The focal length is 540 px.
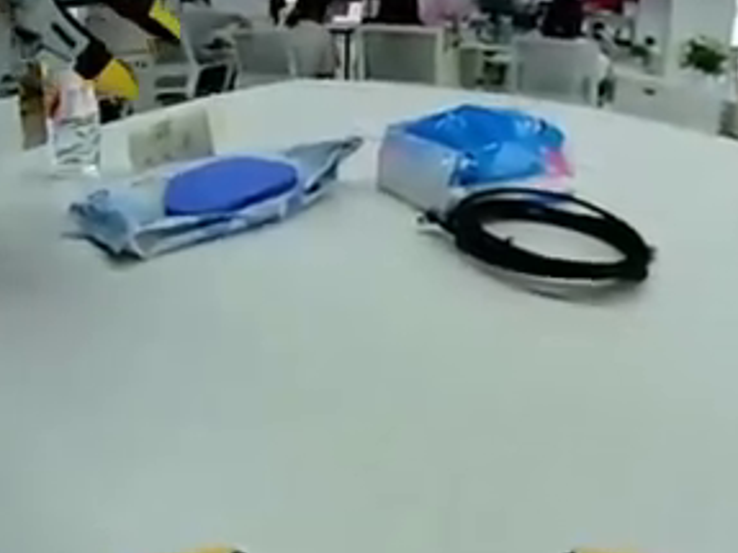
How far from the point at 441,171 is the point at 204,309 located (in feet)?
0.639

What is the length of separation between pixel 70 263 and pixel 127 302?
0.081 metres

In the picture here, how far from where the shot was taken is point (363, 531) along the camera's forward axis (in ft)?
0.485

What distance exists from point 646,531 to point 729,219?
0.406m

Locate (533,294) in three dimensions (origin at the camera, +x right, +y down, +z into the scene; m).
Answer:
(0.089, 0.009, 0.285)

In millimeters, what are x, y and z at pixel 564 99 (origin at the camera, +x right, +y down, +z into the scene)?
(1034, -967, 2683)

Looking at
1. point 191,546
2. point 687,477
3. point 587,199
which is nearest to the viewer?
point 191,546

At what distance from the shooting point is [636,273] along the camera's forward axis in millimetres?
287

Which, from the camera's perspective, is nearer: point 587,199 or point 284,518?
point 284,518

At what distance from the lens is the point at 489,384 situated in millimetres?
213

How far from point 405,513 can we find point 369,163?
0.412 m

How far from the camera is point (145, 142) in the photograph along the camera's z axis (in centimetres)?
45.7

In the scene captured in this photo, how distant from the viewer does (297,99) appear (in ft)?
3.114

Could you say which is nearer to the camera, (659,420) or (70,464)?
(70,464)

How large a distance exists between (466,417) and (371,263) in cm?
13.9

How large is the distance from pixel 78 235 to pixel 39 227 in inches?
2.24

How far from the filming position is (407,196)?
0.407 meters

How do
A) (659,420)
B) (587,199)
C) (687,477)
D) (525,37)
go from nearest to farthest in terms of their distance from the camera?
(687,477) → (659,420) → (587,199) → (525,37)

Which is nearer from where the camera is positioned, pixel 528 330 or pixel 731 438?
pixel 731 438

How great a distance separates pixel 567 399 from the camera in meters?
0.203

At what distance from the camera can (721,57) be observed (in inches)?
117.13

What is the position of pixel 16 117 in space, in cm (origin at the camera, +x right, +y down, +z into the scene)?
(-151.1, -71.1, 191.2)

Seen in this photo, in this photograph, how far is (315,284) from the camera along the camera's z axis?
0.291m
